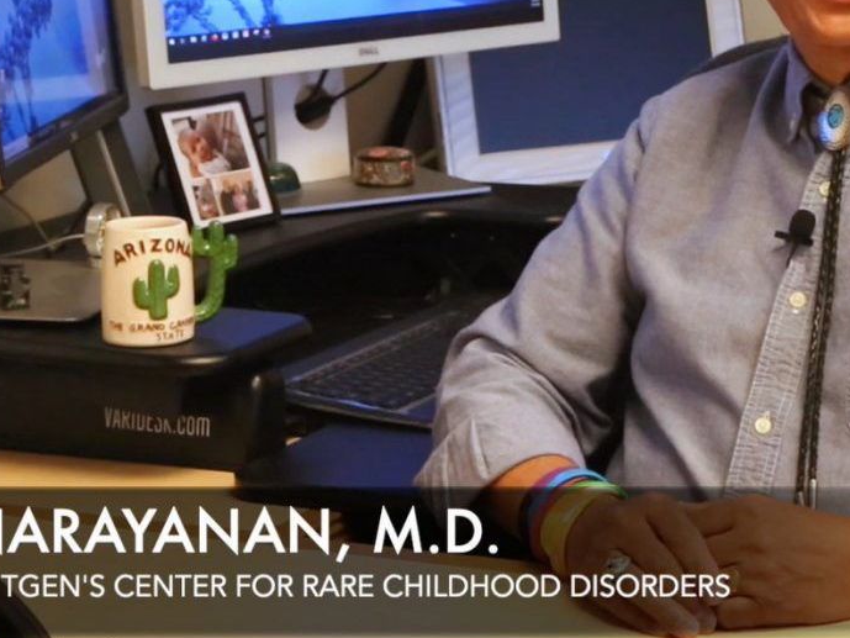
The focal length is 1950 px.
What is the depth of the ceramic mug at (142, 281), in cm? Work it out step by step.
Opposite edges: (147, 215), (147, 348)
Physical size ≈ 11.3 cm
Size in the image = 348 - 215 = 133 px
Distance from the camera = focal length × physical size / size in the image = 1950 × 11.3 / 133 = 165.7 cm
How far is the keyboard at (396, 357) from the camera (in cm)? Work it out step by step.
Opposite edges: (283, 382), (485, 307)
Physical size ≈ 21.0 cm
Size in the image = √((485 - 283)² + (382 - 307)²) = 215 px
Distance from the camera = focal length × physical size / size in the image = 1950 × 21.0 / 215 = 190.5 cm
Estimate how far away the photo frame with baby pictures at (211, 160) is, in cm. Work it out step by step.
Opposite edges: (196, 100), (232, 229)
Physical size ≈ 15.3 cm
Size in the image = √((232 - 196)² + (229 - 100)²) = 134 px
Distance from the camera = focal length × physical size / size in the image = 1950 × 15.3 / 134 = 222.6 cm
